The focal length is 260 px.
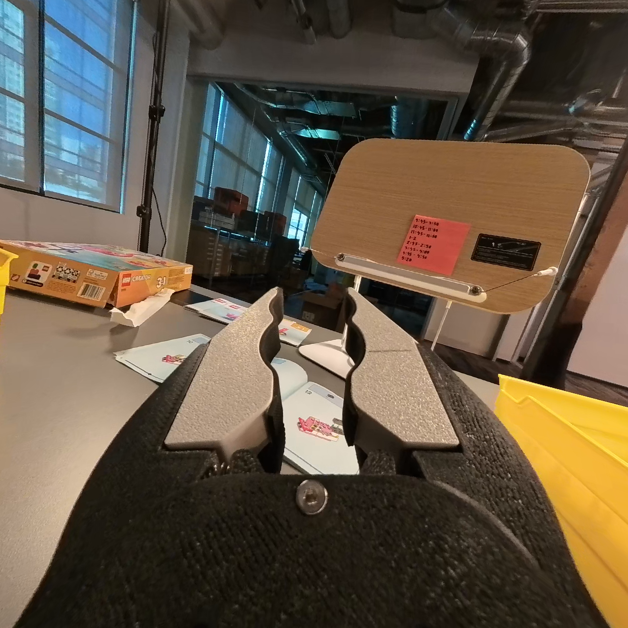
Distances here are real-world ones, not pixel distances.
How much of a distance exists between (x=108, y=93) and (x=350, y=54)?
245.1 centimetres

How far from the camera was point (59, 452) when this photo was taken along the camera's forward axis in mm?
173

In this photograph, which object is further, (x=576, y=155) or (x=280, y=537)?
(x=576, y=155)

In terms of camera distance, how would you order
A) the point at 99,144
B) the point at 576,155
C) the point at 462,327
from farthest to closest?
1. the point at 462,327
2. the point at 99,144
3. the point at 576,155

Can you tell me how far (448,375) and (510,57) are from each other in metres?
3.191

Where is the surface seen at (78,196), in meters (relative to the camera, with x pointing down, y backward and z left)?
(-1.193, -2.672, 2.383)

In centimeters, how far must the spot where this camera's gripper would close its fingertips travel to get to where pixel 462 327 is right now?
417.9

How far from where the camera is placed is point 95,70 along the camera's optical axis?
8.331 ft

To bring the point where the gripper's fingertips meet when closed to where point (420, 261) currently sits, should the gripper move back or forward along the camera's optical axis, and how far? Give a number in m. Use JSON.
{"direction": "forward", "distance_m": 0.232}

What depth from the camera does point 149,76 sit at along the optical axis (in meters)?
2.911

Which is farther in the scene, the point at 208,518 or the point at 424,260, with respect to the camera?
the point at 424,260

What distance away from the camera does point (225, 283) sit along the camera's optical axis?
13.706 ft

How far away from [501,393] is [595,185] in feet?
15.981

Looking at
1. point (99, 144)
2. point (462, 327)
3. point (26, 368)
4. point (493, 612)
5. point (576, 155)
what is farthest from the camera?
point (462, 327)

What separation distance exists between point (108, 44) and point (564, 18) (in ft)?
13.424

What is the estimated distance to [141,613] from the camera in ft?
0.124

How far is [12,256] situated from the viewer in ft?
0.704

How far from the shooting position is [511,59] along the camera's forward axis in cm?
205.7

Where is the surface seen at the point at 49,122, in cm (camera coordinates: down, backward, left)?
(-170.2, -234.2, 235.0)

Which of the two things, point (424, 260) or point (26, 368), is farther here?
point (424, 260)

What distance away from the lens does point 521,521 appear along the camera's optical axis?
0.050m

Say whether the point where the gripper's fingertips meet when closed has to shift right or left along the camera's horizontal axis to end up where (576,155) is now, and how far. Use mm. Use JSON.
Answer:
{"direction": "right", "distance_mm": 336}

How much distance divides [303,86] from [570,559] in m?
3.522

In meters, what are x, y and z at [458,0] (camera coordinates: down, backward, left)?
(-2.344, -1.968, -1.076)

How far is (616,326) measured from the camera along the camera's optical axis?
11.915 feet

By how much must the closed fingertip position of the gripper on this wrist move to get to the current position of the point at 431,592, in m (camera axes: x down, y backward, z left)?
(0.055, 0.114, -0.018)

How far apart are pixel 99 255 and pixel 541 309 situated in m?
4.738
